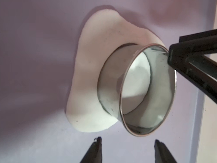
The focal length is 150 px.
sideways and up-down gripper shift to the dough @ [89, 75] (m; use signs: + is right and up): (-0.031, 0.028)
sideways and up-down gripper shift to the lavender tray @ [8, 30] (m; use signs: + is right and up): (-0.069, 0.068)
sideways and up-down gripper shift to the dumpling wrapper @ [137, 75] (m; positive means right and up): (0.012, 0.013)
